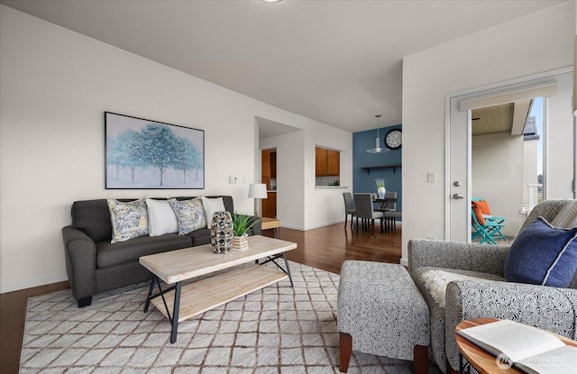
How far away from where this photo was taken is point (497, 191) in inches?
98.7

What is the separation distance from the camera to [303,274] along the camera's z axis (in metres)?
2.69

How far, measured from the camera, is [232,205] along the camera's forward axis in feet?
12.0

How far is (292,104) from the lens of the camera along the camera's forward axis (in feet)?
15.6

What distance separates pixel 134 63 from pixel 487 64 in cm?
407

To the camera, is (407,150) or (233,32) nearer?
(233,32)

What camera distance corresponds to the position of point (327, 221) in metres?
6.35

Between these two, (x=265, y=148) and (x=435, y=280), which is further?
(x=265, y=148)

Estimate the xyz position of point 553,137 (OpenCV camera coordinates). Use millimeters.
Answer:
(2438, -457, 2182)

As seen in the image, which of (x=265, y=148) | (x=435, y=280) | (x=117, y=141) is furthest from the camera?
(x=265, y=148)

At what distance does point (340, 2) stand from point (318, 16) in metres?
0.25

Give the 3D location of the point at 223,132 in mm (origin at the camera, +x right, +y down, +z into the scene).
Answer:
(-1083, -911, 3924)

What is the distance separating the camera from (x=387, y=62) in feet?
10.3

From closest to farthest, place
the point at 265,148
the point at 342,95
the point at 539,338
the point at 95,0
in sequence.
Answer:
1. the point at 539,338
2. the point at 95,0
3. the point at 342,95
4. the point at 265,148

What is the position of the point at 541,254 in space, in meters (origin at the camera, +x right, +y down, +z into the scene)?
(1.14, 0.30, 1.06)

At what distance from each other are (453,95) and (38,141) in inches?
173

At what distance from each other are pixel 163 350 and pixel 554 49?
4.02 m

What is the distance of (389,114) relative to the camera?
5457 mm

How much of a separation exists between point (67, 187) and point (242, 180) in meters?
2.33

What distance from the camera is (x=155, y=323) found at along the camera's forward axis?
1722 mm

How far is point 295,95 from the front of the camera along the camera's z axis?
4.25 meters

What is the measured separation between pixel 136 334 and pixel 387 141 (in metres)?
6.52

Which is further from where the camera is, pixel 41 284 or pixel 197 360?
pixel 41 284
